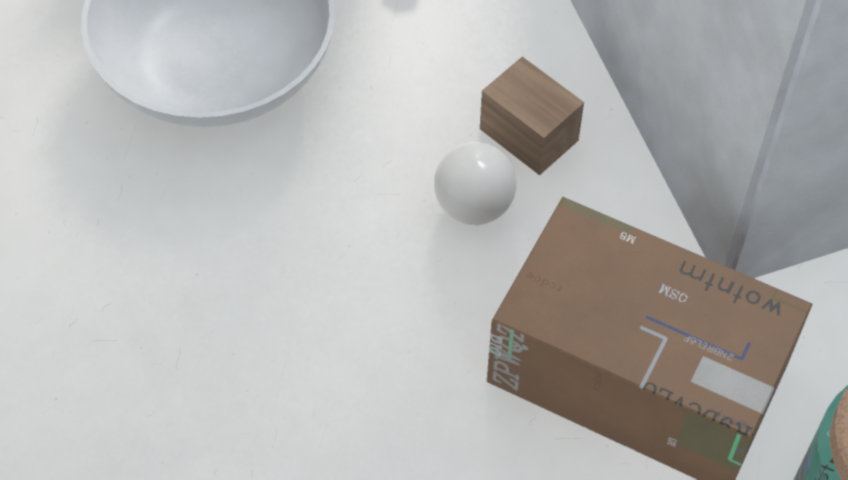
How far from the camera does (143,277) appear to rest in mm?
852

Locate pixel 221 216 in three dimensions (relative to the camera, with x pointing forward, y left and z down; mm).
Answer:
(872, 106, -12)

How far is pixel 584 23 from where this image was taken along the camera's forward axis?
93.8 cm

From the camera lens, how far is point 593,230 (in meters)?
0.793

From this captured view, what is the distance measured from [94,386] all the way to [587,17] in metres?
0.339

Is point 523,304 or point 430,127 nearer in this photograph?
point 523,304

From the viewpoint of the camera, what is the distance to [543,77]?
0.878 metres

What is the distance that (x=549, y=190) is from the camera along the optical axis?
2.893 ft

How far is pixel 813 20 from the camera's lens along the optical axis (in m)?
0.673

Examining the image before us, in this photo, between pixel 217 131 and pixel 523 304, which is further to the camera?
pixel 217 131

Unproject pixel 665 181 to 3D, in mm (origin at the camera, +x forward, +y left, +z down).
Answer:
(885, -128, -31)

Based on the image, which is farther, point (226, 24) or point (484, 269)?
point (226, 24)

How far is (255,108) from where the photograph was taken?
0.860 m

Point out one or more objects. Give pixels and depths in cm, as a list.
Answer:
- bowl [206, 54]: 92.3 cm
- box [644, 342]: 76.1 cm

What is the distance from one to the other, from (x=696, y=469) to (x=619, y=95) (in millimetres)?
229

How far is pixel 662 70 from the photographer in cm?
84.1

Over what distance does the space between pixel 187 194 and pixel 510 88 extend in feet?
0.588

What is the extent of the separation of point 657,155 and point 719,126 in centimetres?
9.7
